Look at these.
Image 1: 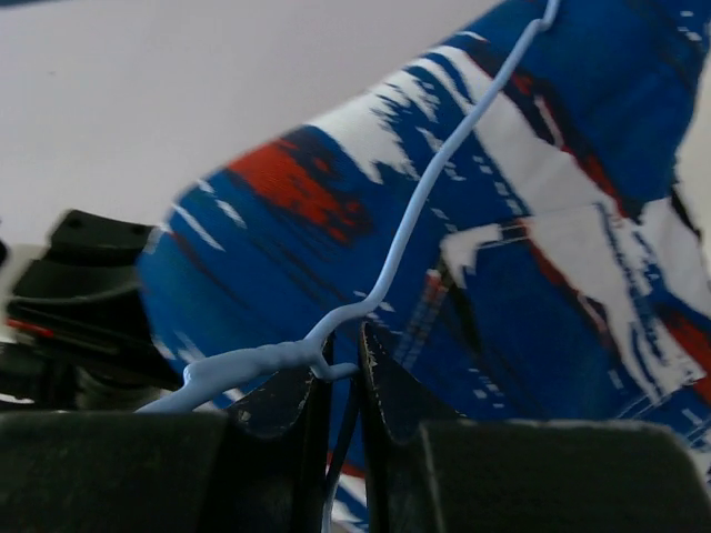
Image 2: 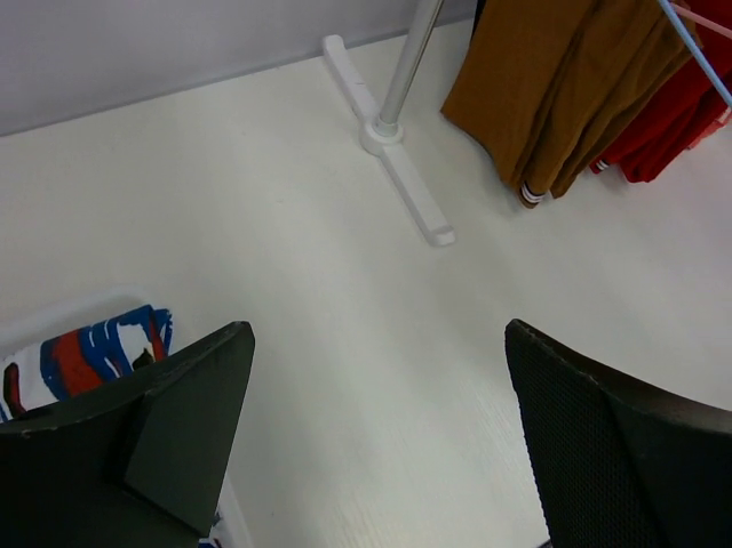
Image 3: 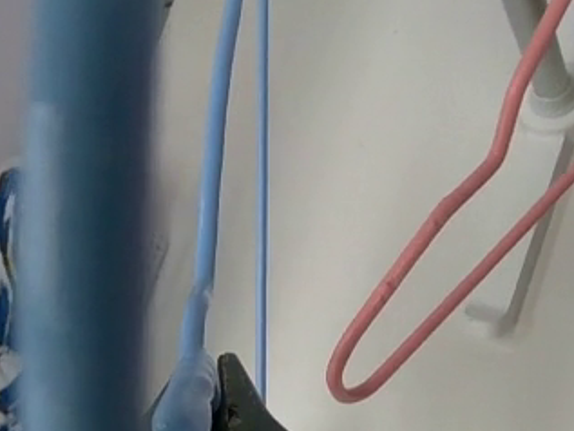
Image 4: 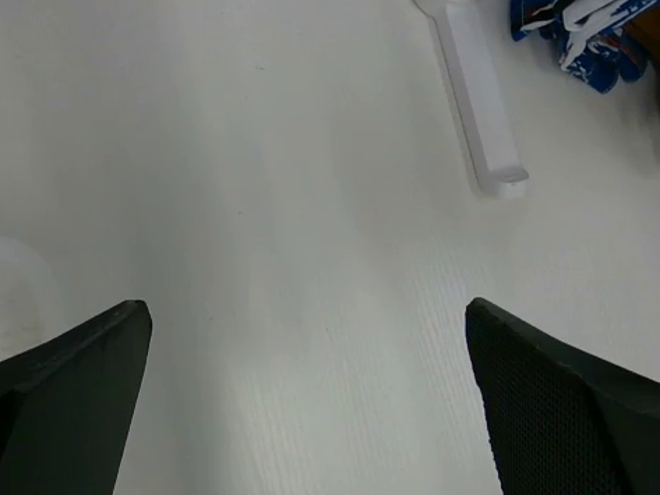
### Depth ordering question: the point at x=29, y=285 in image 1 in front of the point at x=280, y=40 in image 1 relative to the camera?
Yes

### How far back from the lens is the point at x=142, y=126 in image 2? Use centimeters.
58.8 centimetres

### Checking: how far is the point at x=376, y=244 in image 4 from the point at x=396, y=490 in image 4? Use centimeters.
18.4 centimetres

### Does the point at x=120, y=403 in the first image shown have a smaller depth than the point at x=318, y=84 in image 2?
Yes

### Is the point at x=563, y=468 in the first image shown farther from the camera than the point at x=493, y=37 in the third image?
No

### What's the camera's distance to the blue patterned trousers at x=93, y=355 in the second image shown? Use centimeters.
35.6 centimetres

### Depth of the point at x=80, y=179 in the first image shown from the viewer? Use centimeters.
58.6 centimetres

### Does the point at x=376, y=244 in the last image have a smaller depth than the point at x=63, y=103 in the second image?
Yes

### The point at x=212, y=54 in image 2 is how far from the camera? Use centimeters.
61.2 centimetres

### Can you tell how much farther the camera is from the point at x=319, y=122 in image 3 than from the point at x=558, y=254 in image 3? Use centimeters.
17.4 centimetres

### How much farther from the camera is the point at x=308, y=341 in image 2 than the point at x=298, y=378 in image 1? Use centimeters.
40.9 centimetres

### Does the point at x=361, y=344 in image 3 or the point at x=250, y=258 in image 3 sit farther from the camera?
The point at x=250, y=258 in image 3

